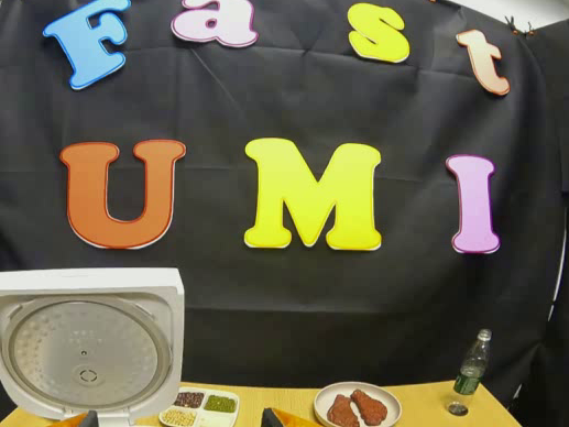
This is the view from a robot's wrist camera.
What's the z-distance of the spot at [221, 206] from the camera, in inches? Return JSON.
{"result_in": 31.7}
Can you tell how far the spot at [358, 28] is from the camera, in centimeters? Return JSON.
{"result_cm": 83.3}
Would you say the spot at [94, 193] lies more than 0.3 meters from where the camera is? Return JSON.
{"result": true}
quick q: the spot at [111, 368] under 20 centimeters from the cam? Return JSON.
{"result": false}
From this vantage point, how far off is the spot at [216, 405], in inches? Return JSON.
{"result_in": 23.8}
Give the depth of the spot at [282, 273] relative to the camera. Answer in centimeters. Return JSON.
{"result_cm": 82.6}
